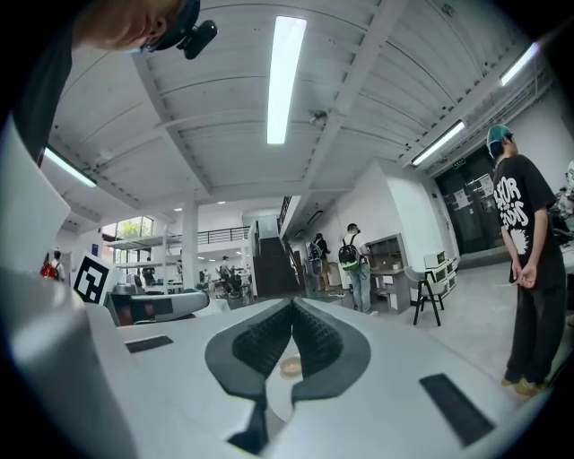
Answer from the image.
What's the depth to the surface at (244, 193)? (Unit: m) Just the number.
2.82

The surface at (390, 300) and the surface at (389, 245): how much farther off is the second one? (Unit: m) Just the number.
0.33

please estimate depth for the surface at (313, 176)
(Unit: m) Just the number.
2.63

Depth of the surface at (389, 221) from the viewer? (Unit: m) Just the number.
2.33

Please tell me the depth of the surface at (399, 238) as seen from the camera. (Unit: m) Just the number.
2.07

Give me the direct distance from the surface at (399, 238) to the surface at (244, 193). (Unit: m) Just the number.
3.22

